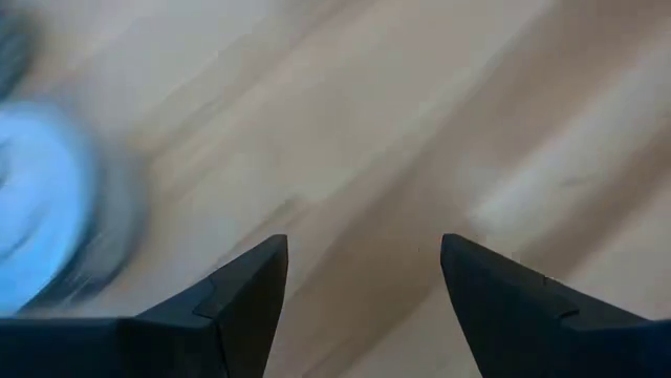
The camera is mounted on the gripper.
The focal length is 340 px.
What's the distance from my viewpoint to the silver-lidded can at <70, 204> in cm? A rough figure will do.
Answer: 14
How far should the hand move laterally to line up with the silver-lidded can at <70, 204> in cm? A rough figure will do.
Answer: left 12
